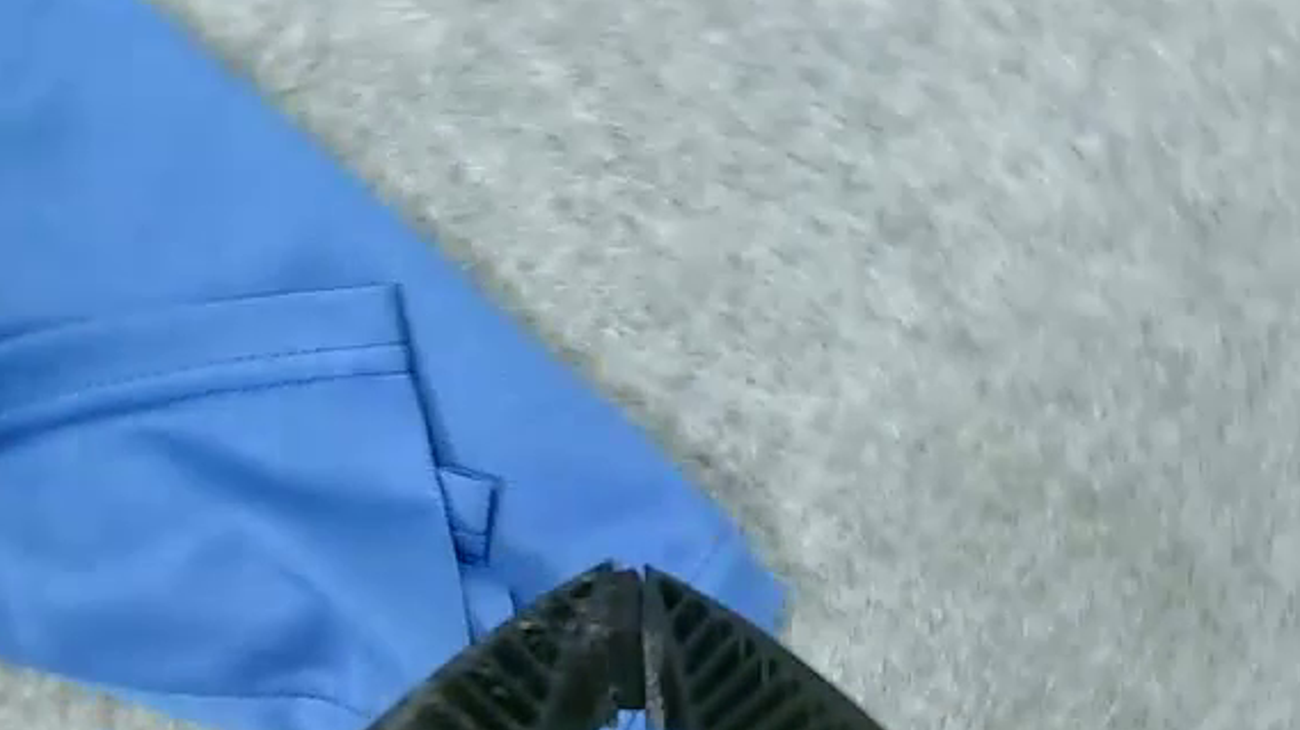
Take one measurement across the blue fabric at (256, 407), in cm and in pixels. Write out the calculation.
True span ≈ 12.6 cm
Opposite edges: (33, 664), (411, 231)
Span in pixels = √((411 − 33)² + (664 − 231)²) = 575 px
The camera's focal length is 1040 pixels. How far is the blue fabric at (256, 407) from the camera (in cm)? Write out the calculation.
Depth = focal length × true span / span in pixels = 1040 × 12.6 / 575 = 22.8 cm
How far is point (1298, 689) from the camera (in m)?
0.294
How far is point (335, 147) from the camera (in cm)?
22.9
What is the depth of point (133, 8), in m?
0.218
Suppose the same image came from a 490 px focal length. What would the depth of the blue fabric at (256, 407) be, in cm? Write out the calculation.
Depth = focal length × true span / span in pixels = 490 × 12.6 / 575 = 10.7 cm
